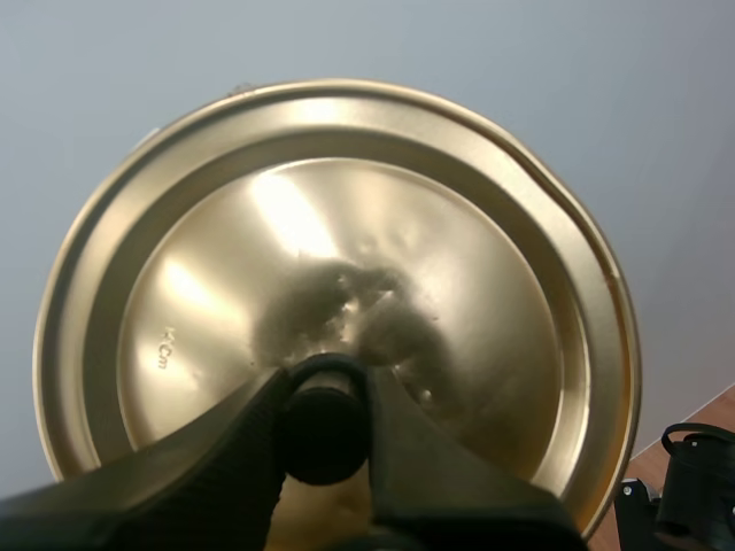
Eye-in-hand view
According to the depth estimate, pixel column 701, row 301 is 48.3 centimeters from the camera.
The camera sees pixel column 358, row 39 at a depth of 30.8 centimeters.
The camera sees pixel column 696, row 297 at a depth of 48.0 centimeters.
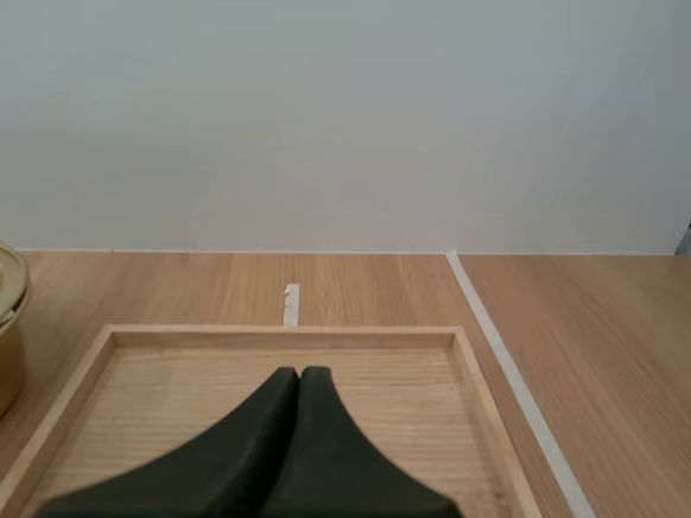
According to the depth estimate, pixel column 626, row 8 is 36.8 centimeters from the camera.
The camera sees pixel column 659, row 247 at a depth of 50.2 centimeters.
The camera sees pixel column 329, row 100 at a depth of 39.8 centimeters.
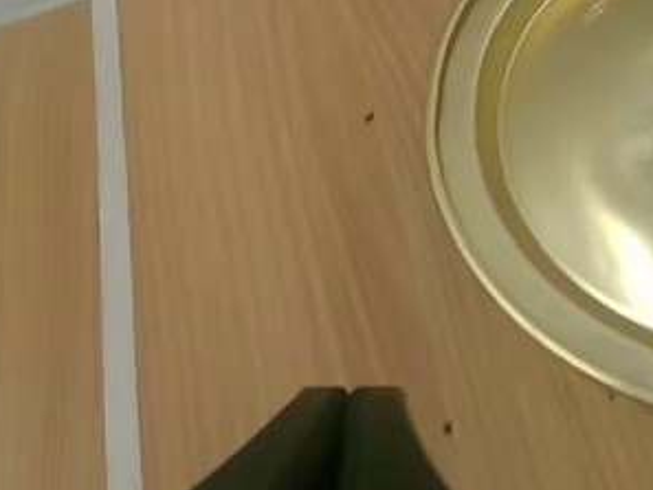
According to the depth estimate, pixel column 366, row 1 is 34.8 centimeters from the camera.
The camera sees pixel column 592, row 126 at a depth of 20.7 centimeters.
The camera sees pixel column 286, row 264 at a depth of 30.4 centimeters.
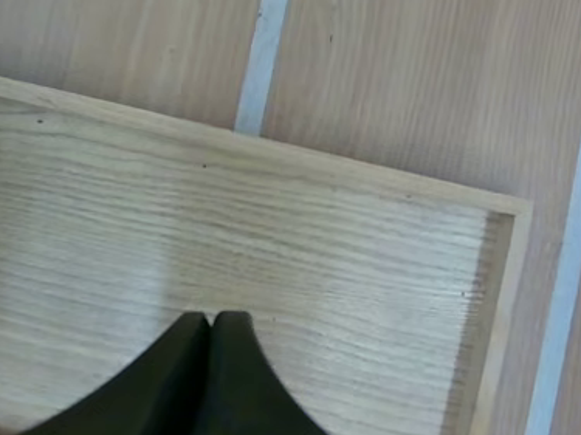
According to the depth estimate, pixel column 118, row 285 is 26.8 centimeters from the camera.
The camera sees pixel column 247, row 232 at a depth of 27.1 centimeters.
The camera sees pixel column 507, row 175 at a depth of 28.6 centimeters.
